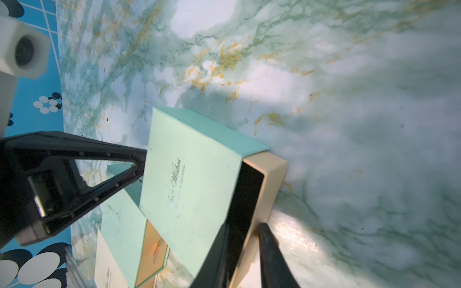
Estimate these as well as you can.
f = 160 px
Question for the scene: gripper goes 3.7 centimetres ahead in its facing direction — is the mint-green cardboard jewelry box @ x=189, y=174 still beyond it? No
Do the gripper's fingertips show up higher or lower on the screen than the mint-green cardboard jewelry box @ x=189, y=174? Lower
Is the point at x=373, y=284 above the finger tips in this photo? No
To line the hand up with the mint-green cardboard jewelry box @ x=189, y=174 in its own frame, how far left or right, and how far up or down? 34 millimetres to the left; 20 millimetres up
